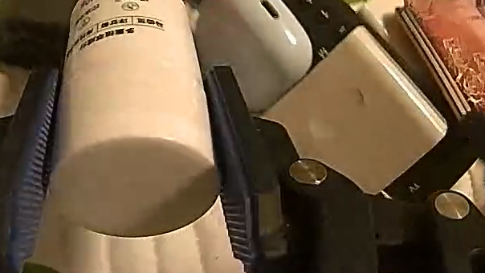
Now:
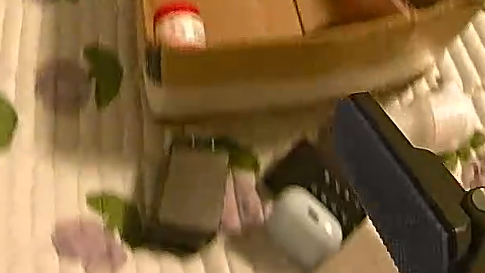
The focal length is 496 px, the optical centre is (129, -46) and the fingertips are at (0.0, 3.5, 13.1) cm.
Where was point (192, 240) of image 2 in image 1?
[57, 44]
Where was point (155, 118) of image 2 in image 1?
out of view
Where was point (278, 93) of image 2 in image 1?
out of view
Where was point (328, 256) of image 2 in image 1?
[286, 81]
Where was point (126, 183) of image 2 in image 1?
out of view
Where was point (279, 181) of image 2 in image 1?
out of view
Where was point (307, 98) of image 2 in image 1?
out of view
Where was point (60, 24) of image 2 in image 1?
out of view
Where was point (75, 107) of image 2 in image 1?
out of view
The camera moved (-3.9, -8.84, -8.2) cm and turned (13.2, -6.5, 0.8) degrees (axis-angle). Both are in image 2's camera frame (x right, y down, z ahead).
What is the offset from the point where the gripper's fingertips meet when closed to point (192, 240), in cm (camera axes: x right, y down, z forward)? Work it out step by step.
Same point in image 1: (57, 44)
Lens distortion: too large to triangulate
Depth by eye ≈ 24.5 cm
Right of the camera ≈ 3.6 cm
Down from the camera ≈ 16.1 cm
Offset = (right, down, depth) - fingertips = (3.6, 16.1, 24.5) - (0.0, 3.5, 13.1) = (3.6, 12.6, 11.4) cm
Is that point where the fingertips would close? no
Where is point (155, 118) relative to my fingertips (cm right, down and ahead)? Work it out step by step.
Same point in image 1: out of view, so can't triangulate
Depth by eye ≈ 33.0 cm
Right of the camera ≈ 1.8 cm
Down from the camera ≈ 11.3 cm
Offset = (right, down, depth) - fingertips = (1.8, 11.3, 33.0) - (0.0, 3.5, 13.1) = (1.8, 7.8, 19.9) cm
Is that point where the fingertips would close? no
